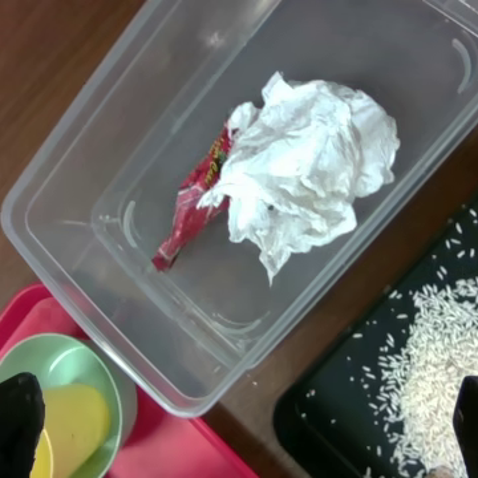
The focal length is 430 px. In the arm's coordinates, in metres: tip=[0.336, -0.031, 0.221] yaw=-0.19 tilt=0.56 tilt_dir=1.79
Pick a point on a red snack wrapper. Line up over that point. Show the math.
Red snack wrapper: pixel (191, 218)
Going straight down, the gripper lands at: (326, 309)
Error right in the picture ~ -0.099 m
Error up in the picture ~ 0.068 m
Picture right, in the arm's axes = (cos(yaw), sin(yaw)) = (cos(-0.19), sin(-0.19)) = (0.982, -0.189)
Picture up, in the arm's axes = (-sin(yaw), cos(yaw)) = (0.189, 0.982)
Move = error right * picture right + error up * picture up = -0.099 * (0.982, -0.189) + 0.068 * (0.189, 0.982) = (-0.084, 0.085) m
New position = tip + move = (0.336, -0.031) + (-0.084, 0.085) = (0.252, 0.054) m
Distance to move = sqrt((-0.084)**2 + 0.085**2) = 0.120 m
Lined up before the move (within 0.02 m)? 0.120 >= 0.02, so no
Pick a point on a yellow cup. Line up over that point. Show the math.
Yellow cup: pixel (76, 430)
Going straight down, the gripper lands at: (326, 309)
Error right in the picture ~ -0.166 m
Error up in the picture ~ -0.084 m
Picture right, in the arm's axes = (cos(yaw), sin(yaw)) = (cos(-0.19), sin(-0.19)) = (0.982, -0.189)
Picture up, in the arm's axes = (-sin(yaw), cos(yaw)) = (0.189, 0.982)
Move = error right * picture right + error up * picture up = -0.166 * (0.982, -0.189) + (-0.084) * (0.189, 0.982) = (-0.179, -0.051) m
New position = tip + move = (0.336, -0.031) + (-0.179, -0.051) = (0.157, -0.082) m
Distance to move = sqrt((-0.179)**2 + (-0.051)**2) = 0.186 m
Lined up before the move (within 0.02 m)? 0.186 >= 0.02, so no
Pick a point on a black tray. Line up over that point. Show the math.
Black tray: pixel (327, 425)
Going straight down, the gripper lands at: (326, 309)
Error right in the picture ~ 0.001 m
Error up in the picture ~ -0.084 m
Picture right, in the arm's axes = (cos(yaw), sin(yaw)) = (cos(-0.19), sin(-0.19)) = (0.982, -0.189)
Picture up, in the arm's axes = (-sin(yaw), cos(yaw)) = (0.189, 0.982)
Move = error right * picture right + error up * picture up = 0.001 * (0.982, -0.189) + (-0.084) * (0.189, 0.982) = (-0.015, -0.083) m
New position = tip + move = (0.336, -0.031) + (-0.015, -0.083) = (0.321, -0.114) m
Distance to move = sqrt((-0.015)**2 + (-0.083)**2) = 0.084 m
Lined up before the move (within 0.02 m)? 0.084 >= 0.02, so no
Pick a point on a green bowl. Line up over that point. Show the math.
Green bowl: pixel (53, 356)
Going straight down, the gripper lands at: (326, 309)
Error right in the picture ~ -0.212 m
Error up in the picture ~ -0.042 m
Picture right, in the arm's axes = (cos(yaw), sin(yaw)) = (cos(-0.19), sin(-0.19)) = (0.982, -0.189)
Picture up, in the arm's axes = (-sin(yaw), cos(yaw)) = (0.189, 0.982)
Move = error right * picture right + error up * picture up = -0.212 * (0.982, -0.189) + (-0.042) * (0.189, 0.982) = (-0.216, -0.001) m
New position = tip + move = (0.336, -0.031) + (-0.216, -0.001) = (0.120, -0.032) m
Distance to move = sqrt((-0.216)**2 + (-0.001)**2) = 0.216 m
Lined up before the move (within 0.02 m)? 0.216 >= 0.02, so no
